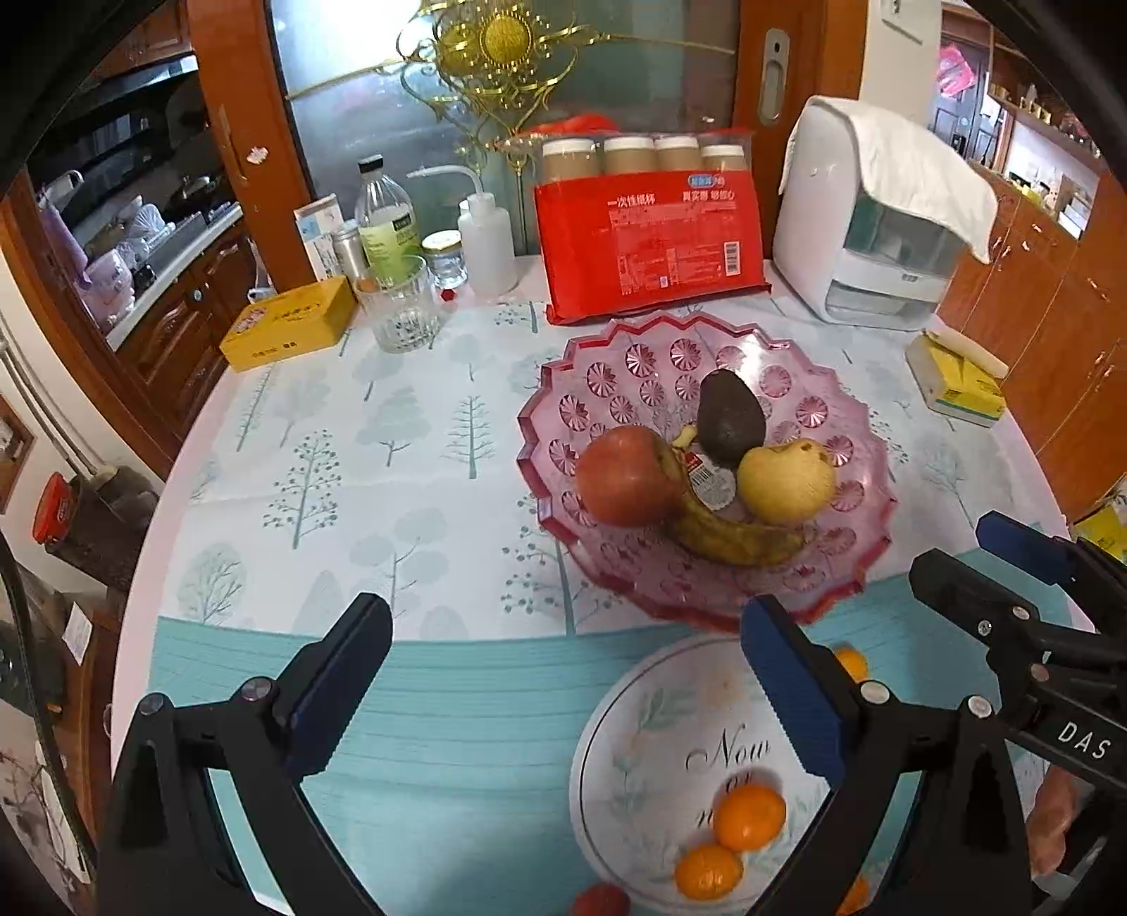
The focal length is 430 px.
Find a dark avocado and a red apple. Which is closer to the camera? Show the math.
Dark avocado: at (730, 416), depth ~ 31.0 cm
Red apple: at (624, 476), depth ~ 25.3 cm
Compare the depths: 25.3 < 31.0
Closer to the camera: red apple
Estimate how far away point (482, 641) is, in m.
0.273
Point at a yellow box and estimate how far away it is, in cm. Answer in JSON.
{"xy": [289, 325], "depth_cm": 43.6}
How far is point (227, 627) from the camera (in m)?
0.272
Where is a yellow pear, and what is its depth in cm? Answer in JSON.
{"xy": [786, 480], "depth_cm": 25.8}
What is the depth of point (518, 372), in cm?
41.8
